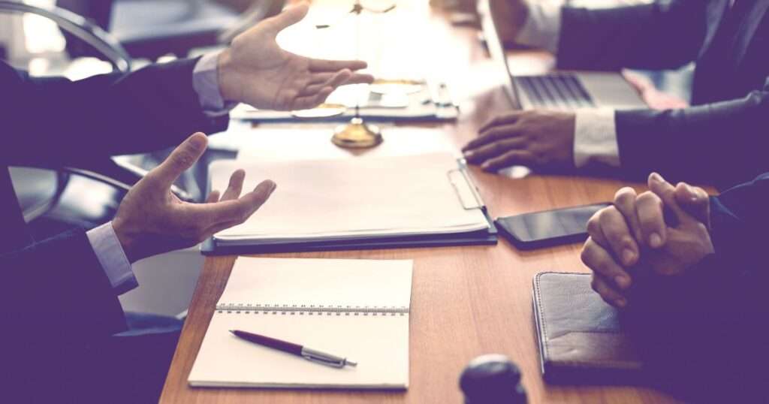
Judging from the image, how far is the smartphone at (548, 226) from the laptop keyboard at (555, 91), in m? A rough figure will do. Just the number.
0.5
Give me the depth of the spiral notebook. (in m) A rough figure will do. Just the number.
1.2
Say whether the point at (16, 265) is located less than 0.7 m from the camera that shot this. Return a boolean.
false
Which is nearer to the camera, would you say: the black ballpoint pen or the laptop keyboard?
black ballpoint pen
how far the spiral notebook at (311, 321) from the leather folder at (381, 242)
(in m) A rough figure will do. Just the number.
0.2
